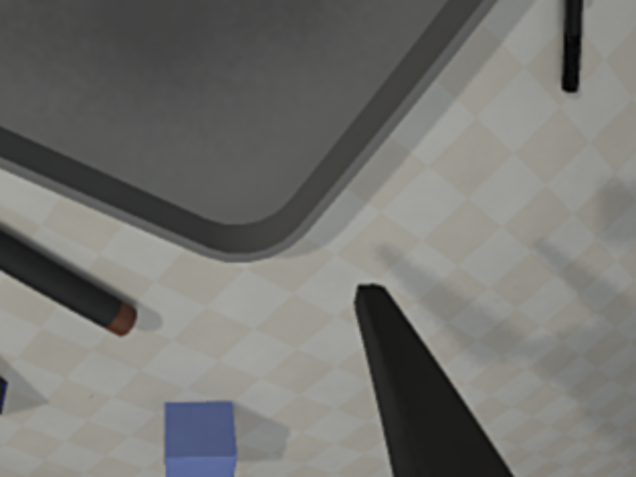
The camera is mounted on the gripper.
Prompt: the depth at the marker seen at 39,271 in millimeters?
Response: It's about 244mm away.

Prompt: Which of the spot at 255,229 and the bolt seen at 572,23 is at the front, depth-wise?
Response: The nearer one is the bolt seen at 572,23.

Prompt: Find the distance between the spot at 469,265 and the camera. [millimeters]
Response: Around 310mm.

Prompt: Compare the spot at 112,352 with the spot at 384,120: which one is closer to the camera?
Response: The nearer one is the spot at 384,120.

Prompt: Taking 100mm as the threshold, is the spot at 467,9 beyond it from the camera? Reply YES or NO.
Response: YES

